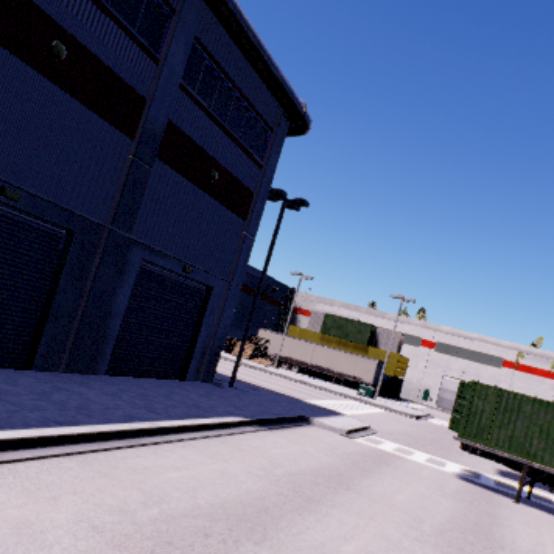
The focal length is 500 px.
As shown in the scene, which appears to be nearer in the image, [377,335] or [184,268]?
[184,268]

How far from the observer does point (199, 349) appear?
23.3 metres

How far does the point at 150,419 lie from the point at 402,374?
159 ft

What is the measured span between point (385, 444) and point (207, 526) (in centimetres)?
1498

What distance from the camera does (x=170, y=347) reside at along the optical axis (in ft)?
71.8

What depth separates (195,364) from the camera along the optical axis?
23.2m

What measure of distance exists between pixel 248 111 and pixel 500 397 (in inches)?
635

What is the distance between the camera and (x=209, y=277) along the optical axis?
898 inches

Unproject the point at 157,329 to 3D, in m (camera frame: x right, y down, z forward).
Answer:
(-4.76, 2.23, 20.93)

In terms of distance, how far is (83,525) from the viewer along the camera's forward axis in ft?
22.5

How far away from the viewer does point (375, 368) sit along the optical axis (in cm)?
5372

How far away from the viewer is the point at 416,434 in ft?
91.2

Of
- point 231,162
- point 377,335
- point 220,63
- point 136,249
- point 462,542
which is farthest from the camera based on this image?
point 377,335

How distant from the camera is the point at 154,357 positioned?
21.1 metres

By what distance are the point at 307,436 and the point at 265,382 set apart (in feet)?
57.9

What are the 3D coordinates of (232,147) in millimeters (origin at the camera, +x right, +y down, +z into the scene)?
(-1787, -5558, 22472)

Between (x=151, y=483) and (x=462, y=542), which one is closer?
(x=151, y=483)

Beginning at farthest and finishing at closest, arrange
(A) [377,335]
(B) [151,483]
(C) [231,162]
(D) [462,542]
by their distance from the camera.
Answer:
(A) [377,335] > (C) [231,162] > (D) [462,542] > (B) [151,483]

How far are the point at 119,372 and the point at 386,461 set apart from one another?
1056 cm

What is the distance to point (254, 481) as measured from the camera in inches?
424

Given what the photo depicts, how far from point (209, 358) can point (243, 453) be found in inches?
430

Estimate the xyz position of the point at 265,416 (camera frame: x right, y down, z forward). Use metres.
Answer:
(-0.35, 5.22, 18.28)

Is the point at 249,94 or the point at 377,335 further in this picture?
the point at 377,335
